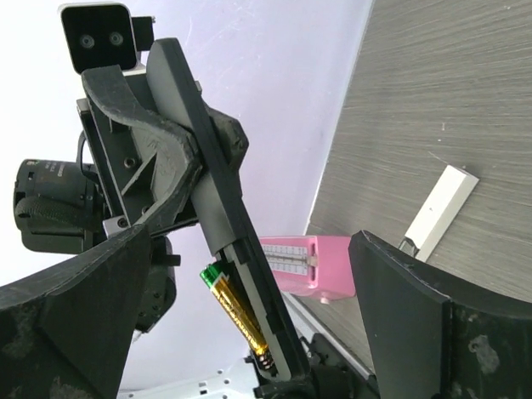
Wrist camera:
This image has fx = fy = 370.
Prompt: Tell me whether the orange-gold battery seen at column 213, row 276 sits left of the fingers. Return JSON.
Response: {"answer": true}

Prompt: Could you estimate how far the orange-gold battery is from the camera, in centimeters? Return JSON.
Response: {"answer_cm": 15.5}

